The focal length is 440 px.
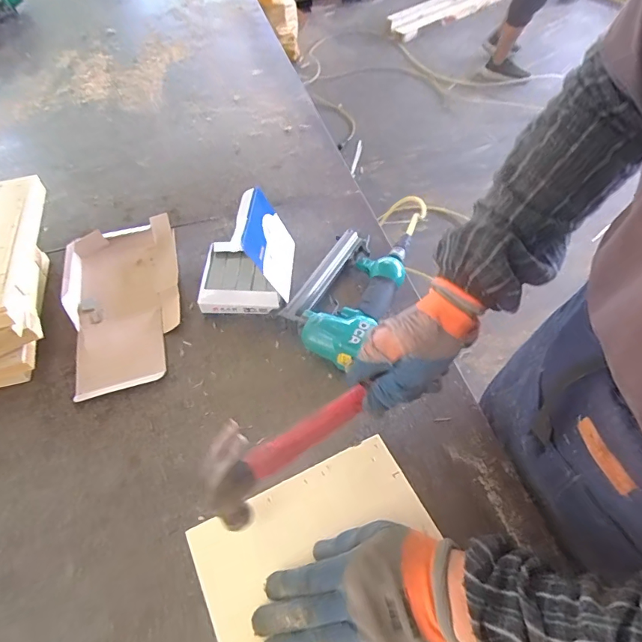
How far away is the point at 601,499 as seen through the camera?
1.259 ft

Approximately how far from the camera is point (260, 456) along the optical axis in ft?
1.304

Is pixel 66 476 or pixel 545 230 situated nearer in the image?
pixel 545 230

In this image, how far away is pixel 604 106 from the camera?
0.371m

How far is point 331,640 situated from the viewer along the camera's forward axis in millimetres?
369

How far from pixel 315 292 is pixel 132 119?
2.149ft

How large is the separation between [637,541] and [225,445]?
341 mm

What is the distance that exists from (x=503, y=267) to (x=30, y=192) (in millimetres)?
559

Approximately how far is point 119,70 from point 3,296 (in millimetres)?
875

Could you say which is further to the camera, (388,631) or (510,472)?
(510,472)

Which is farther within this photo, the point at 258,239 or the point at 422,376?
the point at 258,239

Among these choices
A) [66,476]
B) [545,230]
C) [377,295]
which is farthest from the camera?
[377,295]

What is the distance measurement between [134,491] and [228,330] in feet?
0.776

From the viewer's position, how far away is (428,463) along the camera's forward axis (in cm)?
52.0

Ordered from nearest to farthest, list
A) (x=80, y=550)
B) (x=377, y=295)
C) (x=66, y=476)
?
(x=80, y=550) → (x=66, y=476) → (x=377, y=295)

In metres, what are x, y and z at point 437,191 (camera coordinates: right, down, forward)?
(0.516, -0.577, 2.002)

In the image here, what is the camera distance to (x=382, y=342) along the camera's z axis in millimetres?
421

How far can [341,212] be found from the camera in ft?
2.509

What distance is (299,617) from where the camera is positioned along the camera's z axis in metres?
0.372

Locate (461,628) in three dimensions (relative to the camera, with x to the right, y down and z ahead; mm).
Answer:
(114, 250, 357)

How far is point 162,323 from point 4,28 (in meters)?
1.299

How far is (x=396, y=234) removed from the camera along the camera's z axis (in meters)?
1.786

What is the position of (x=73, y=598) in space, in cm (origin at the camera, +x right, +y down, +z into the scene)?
(-25.0, 28.0, 43.4)
